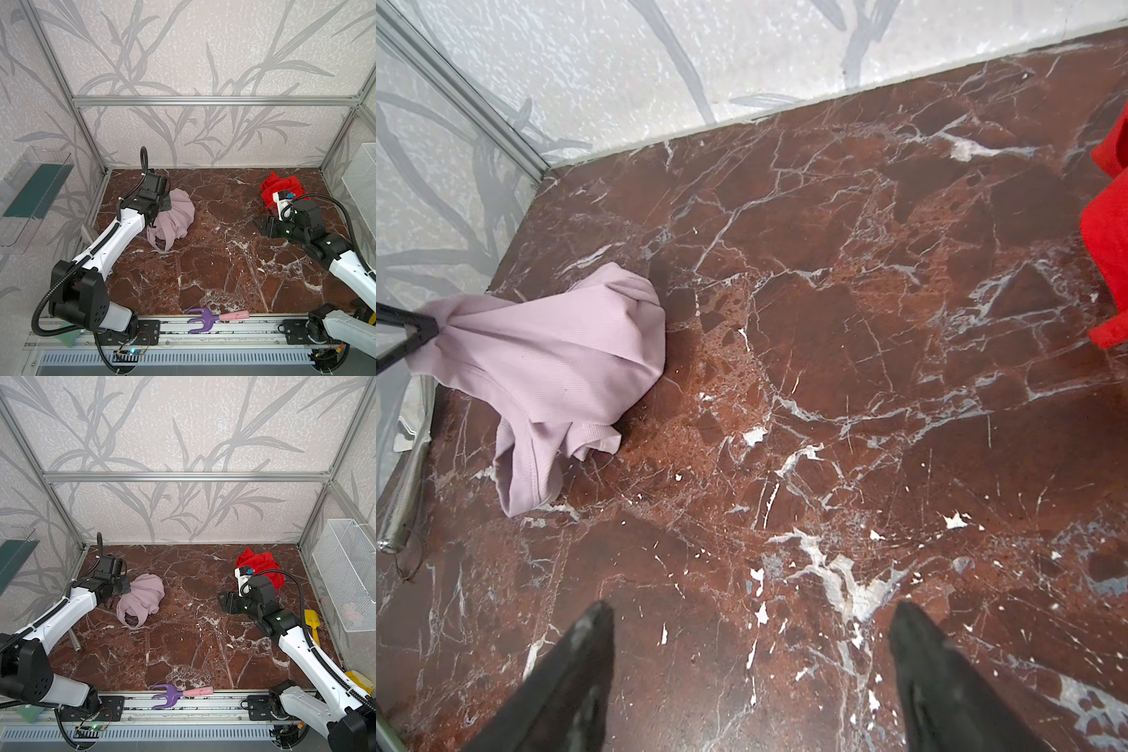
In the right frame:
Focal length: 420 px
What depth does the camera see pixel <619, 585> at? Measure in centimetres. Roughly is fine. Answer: 36 cm
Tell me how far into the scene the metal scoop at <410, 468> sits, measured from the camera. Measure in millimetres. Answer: 540 mm
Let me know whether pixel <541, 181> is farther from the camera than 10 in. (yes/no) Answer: yes
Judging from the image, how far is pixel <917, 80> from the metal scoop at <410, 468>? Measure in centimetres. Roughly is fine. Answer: 73 cm
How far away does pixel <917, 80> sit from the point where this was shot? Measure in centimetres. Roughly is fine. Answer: 43 cm
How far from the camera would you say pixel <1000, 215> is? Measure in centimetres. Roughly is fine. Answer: 33 cm
